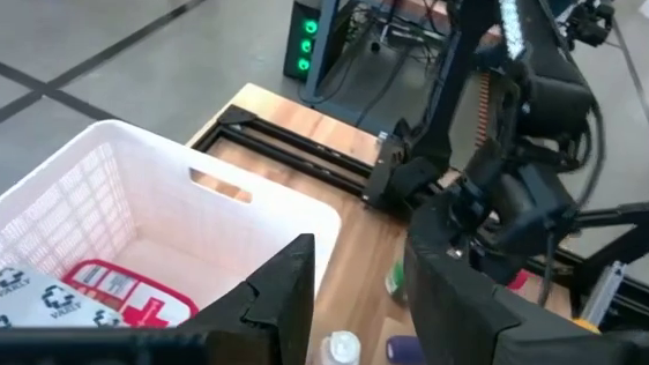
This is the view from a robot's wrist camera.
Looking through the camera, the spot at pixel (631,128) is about 286.2 cm away.
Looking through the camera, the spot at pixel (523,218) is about 33.1 cm away.
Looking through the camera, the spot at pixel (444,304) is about 7.6 cm away.
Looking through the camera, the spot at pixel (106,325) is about 35.3 cm away.
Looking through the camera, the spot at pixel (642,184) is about 242.1 cm away.
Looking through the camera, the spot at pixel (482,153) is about 40.0 cm away.
